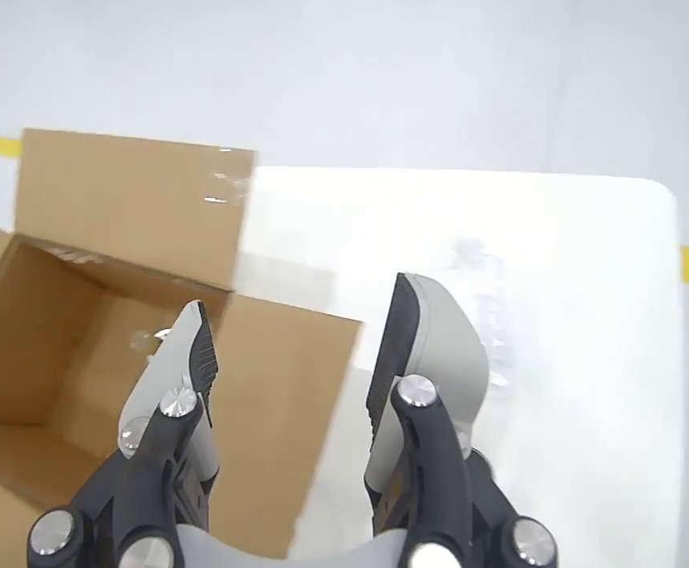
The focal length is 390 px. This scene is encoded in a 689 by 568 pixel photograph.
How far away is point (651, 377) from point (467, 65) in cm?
124.6

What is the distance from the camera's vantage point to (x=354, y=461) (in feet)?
1.37

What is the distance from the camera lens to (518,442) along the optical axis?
0.40 metres

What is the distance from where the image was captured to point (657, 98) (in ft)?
3.92

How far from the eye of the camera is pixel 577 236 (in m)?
0.46

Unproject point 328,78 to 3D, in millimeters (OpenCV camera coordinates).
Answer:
(-59, -742, 1421)

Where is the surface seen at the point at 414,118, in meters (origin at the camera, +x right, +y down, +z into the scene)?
(0.226, -0.529, 1.305)

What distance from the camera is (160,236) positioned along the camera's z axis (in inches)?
13.29

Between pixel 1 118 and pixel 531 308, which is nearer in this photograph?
pixel 531 308

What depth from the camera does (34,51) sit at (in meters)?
1.78

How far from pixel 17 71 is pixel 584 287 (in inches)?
101.53

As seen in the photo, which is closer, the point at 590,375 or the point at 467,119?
the point at 590,375

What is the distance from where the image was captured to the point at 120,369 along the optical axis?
19.30 inches

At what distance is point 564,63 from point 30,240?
4.998ft

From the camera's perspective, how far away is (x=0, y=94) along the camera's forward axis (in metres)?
1.70

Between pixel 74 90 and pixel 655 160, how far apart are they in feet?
7.34

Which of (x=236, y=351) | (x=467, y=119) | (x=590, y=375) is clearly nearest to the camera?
(x=236, y=351)

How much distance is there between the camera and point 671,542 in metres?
0.36

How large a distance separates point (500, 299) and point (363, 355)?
0.16 metres

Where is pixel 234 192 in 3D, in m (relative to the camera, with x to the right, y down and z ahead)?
(-0.095, -0.073, 0.323)

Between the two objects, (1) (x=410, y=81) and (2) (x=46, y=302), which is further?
(1) (x=410, y=81)

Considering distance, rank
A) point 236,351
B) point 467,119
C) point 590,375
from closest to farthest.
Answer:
point 236,351 → point 590,375 → point 467,119

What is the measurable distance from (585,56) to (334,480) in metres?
1.49
